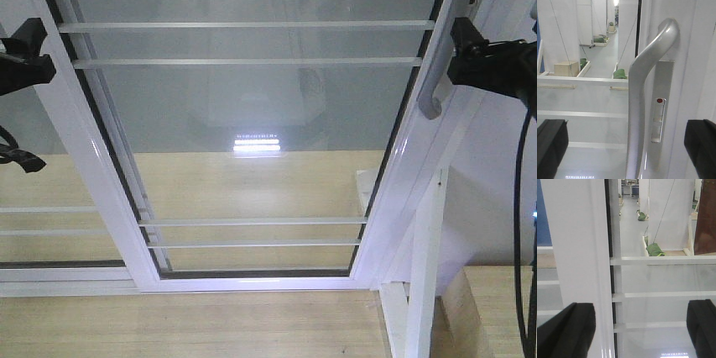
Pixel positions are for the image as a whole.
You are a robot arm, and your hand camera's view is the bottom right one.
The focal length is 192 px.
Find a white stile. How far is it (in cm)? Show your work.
Position in the image: (580, 257)
Endpoints: (557, 274), (609, 270)
Span in pixels = √((609 − 557)² + (274 − 270)²) = 52 px
True span ≈ 8.2 cm
Distance from the camera = focal length × true span / span in pixels = 192 × 8.2 / 52 = 30.3 cm
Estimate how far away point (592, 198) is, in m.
0.258
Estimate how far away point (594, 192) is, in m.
0.256
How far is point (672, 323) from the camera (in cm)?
36.3
